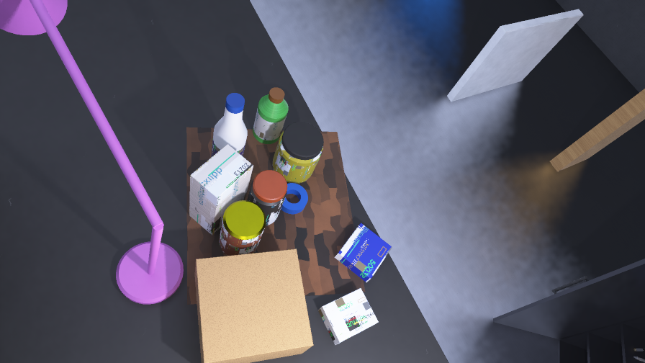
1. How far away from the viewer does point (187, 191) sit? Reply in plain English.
The depth is 0.923 m.
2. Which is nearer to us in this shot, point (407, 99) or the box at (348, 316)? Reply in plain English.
the box at (348, 316)
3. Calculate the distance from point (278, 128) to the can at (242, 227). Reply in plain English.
Roughly 0.267 m.
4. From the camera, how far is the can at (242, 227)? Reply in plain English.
0.799 m.
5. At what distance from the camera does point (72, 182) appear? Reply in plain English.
About 0.874 m.
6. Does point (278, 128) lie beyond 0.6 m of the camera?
Yep
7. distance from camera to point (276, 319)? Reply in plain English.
Maybe 0.762 m.
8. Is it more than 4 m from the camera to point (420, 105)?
Nope
